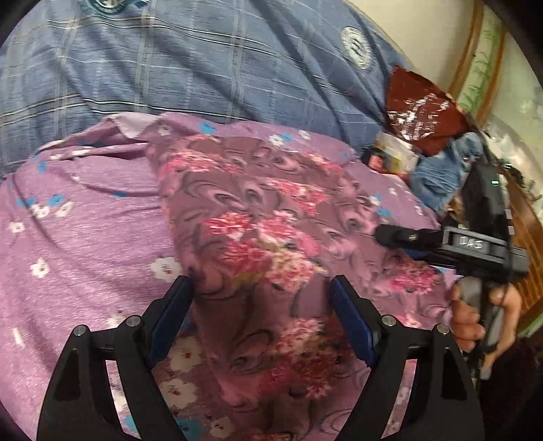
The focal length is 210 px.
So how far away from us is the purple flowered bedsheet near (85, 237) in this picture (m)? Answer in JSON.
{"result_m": 0.135}
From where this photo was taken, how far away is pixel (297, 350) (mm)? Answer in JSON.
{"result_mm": 95}
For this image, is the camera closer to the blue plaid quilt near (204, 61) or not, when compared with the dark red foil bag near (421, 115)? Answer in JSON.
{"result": true}
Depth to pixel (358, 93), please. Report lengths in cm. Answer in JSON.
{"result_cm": 38.4}
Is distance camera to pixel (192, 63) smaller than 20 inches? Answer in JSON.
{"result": true}
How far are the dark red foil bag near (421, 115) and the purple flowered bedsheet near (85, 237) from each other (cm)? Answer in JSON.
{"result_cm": 75.0}
